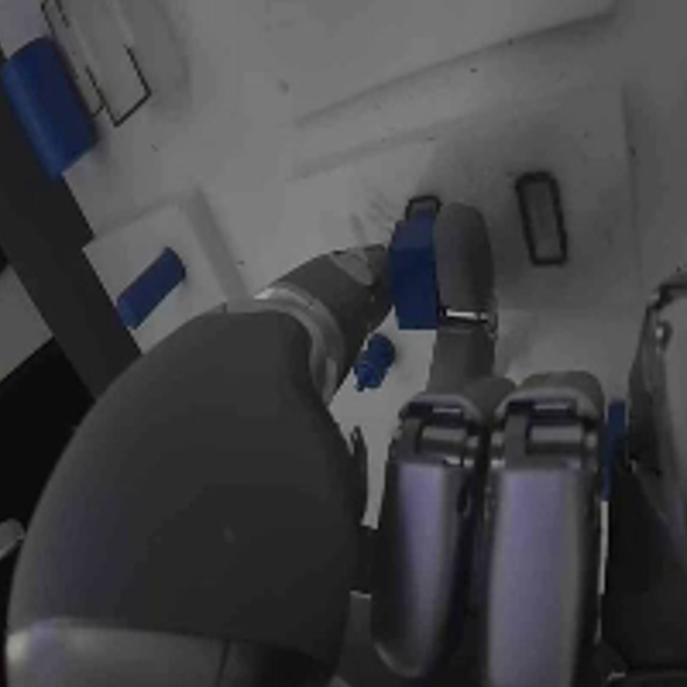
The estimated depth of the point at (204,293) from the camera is 23.7 centimeters.
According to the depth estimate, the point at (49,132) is 21.3 centimeters from the camera.
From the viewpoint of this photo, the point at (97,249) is 28.8 centimeters away.
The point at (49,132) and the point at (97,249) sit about 8.5 centimeters from each other.
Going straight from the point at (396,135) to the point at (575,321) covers 7.6 centimeters.
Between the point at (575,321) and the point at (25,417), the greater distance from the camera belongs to the point at (25,417).
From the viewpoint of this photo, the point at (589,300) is 12.6 centimeters away.
